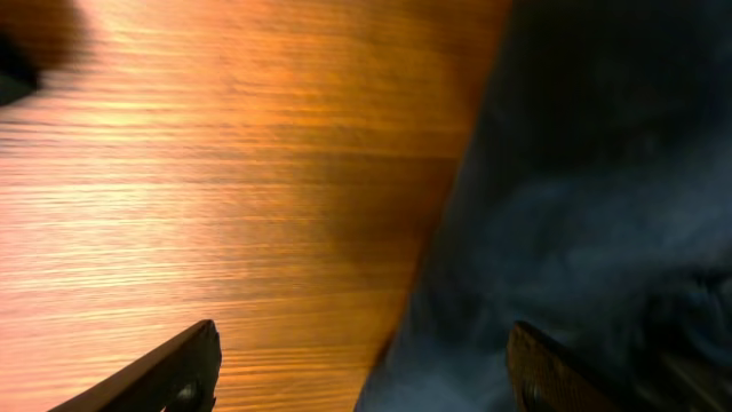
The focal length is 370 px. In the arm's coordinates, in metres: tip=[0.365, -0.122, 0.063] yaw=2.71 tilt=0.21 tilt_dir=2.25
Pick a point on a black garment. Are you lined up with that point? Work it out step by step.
Black garment: pixel (588, 218)
Going straight down, the gripper lands at: (331, 194)
Offset right in the image ≈ 0.139 m
Offset up in the image ≈ -0.030 m
Image right, in the arm's axes = (cos(yaw), sin(yaw)) = (cos(2.71), sin(2.71)) = (-0.908, 0.418)
Image up, in the arm's axes = (-sin(yaw), cos(yaw)) = (-0.418, -0.908)
Move = offset right * image right + offset up * image up = 0.139 * (-0.908, 0.418) + (-0.030) * (-0.418, -0.908) = (-0.114, 0.085) m
Target = tip + move = (0.365, -0.122) + (-0.114, 0.085) = (0.251, -0.037) m
Length of the move = sqrt((-0.114)^2 + 0.085^2) = 0.142 m
Lined up (within 0.02 m)? 0.142 >= 0.02, so no
